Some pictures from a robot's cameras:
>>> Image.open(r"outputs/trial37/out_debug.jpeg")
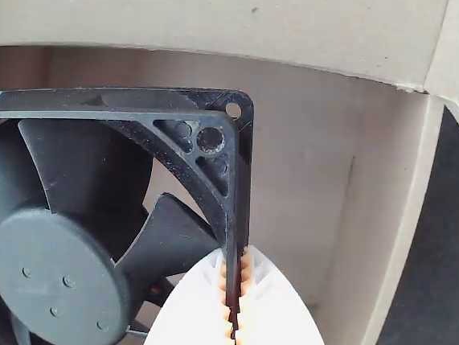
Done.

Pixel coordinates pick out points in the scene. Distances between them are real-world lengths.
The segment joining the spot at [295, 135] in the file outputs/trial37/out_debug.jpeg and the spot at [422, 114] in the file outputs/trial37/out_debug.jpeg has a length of 3.8 inches.
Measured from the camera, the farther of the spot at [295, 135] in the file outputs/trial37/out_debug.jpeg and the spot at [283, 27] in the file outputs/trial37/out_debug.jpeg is the spot at [295, 135] in the file outputs/trial37/out_debug.jpeg.
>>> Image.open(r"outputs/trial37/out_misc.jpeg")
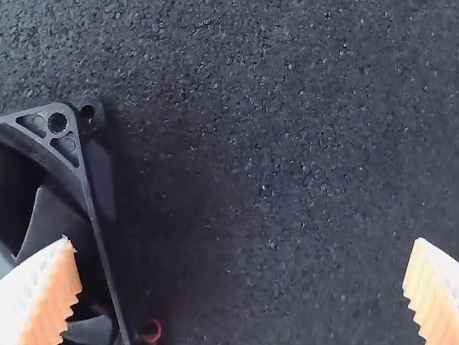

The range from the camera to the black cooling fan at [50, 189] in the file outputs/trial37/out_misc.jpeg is 4.0 inches.
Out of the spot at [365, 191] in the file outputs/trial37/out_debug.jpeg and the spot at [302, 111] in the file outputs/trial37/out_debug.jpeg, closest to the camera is the spot at [365, 191] in the file outputs/trial37/out_debug.jpeg.
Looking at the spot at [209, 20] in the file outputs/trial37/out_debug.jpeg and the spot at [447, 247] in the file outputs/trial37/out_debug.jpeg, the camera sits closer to the spot at [209, 20] in the file outputs/trial37/out_debug.jpeg.
